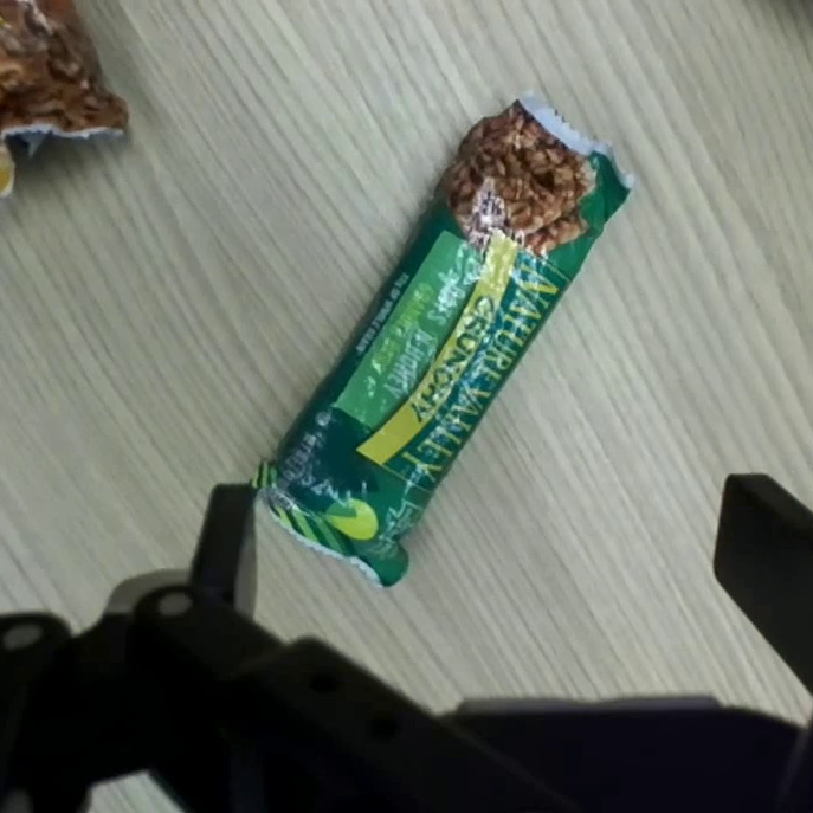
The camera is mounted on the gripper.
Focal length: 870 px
Exceeds 3in in width: the green granola bar at (446, 342)? Yes or no?

no

Quick question, how long is the green granola bar at (446, 342) in inches? Leave out the unit.

5

How far is the green granola bar at (446, 342) to the orange-wrapped bar at (20, 72) in inches? Leave out the unit.

5

The green granola bar at (446, 342) — depth in inches? Leave out the unit.

9

distance from camera to the orange-wrapped bar at (20, 72) in inches? Leave out the unit.

8

